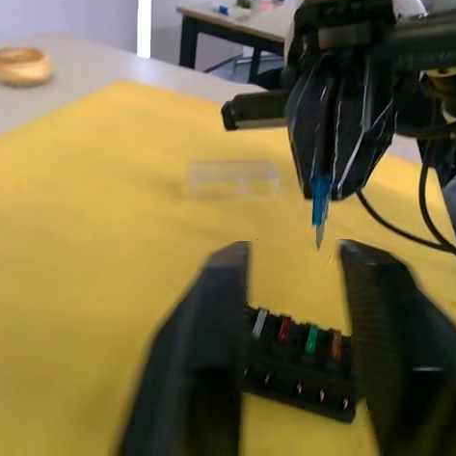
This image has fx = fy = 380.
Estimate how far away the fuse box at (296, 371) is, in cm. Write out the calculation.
True size ≈ 4.8 cm
Endpoints: (287, 402), (311, 324)
Size in the image = √((311 − 287)² + (402 − 324)²) = 82 px
Depth = focal length × true size / size in the image = 380 × 4.8 / 82 = 22.2 cm
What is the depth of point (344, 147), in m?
0.11
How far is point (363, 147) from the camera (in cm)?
11.5
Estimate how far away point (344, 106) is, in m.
0.13
